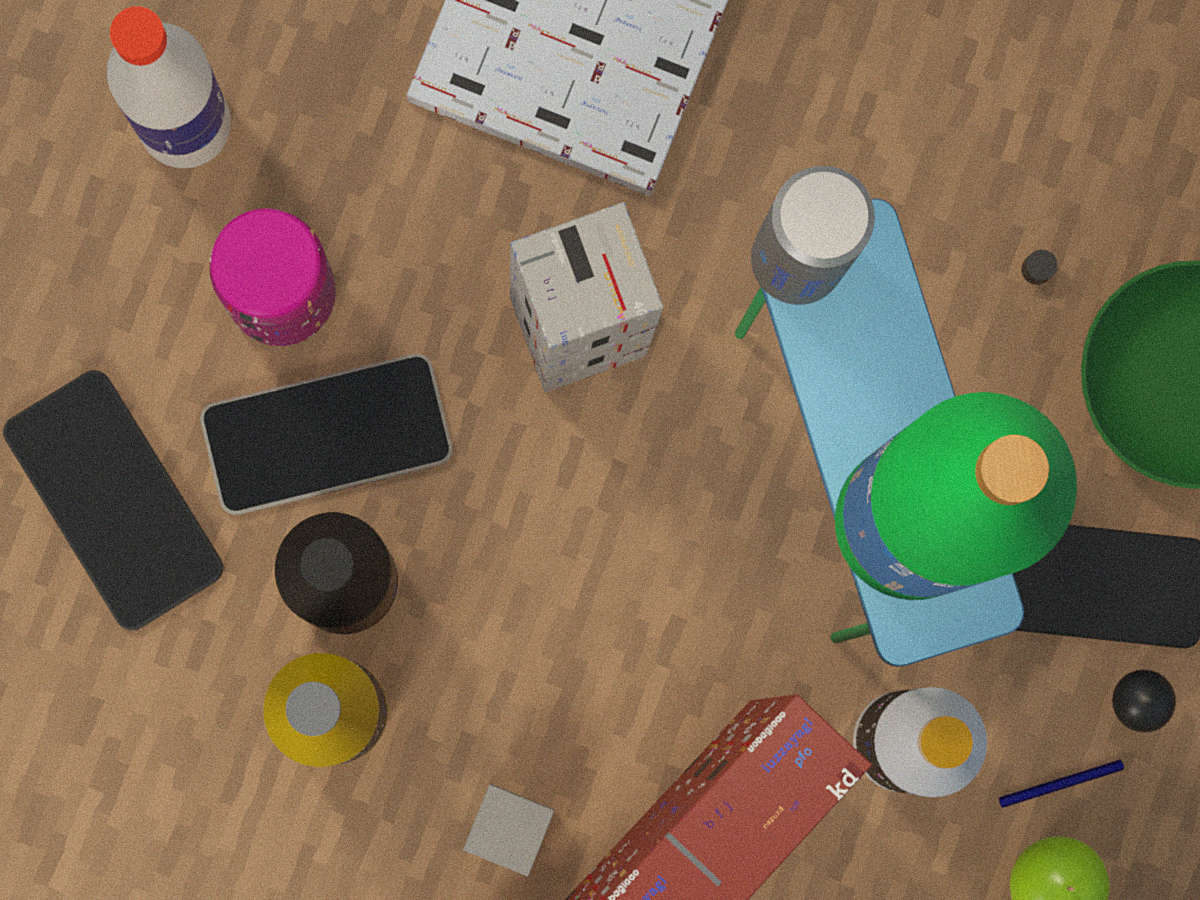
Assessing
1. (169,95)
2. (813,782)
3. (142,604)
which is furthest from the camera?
(142,604)

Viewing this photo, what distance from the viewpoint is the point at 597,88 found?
1.78 meters

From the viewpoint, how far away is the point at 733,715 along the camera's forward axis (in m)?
1.76

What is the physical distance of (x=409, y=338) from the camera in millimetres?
1780

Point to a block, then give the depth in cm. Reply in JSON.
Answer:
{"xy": [509, 829], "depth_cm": 170.7}

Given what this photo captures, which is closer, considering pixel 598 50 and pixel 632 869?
pixel 632 869

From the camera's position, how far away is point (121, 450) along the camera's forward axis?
5.768 ft

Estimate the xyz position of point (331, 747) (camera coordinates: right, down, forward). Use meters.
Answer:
(-0.154, 0.170, 1.589)

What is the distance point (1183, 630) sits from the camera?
5.803 feet

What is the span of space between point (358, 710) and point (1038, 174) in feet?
1.89

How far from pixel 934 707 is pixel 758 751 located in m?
0.19

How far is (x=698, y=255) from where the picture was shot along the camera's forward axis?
5.877ft

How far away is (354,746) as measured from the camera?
160.2 centimetres

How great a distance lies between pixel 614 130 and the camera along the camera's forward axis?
5.831ft

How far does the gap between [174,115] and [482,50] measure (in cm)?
22.9

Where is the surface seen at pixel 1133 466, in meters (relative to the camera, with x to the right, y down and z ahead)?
(0.336, 0.010, 1.748)

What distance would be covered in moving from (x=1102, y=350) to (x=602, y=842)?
447 millimetres

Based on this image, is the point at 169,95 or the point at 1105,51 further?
the point at 1105,51
